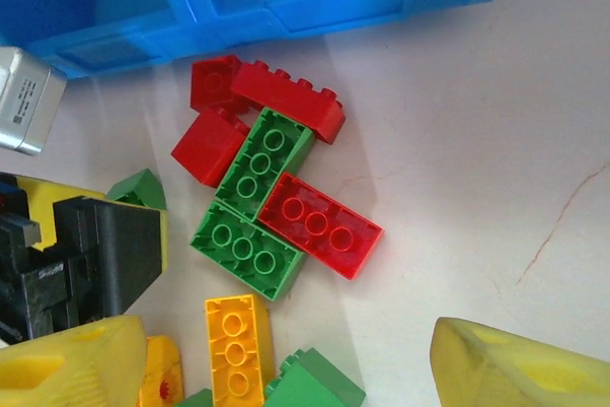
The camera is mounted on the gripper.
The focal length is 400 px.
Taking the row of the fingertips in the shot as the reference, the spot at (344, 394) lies below it.
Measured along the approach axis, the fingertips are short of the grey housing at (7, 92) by 9.7 cm.
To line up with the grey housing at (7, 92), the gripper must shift left.
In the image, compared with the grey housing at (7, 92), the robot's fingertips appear lower.
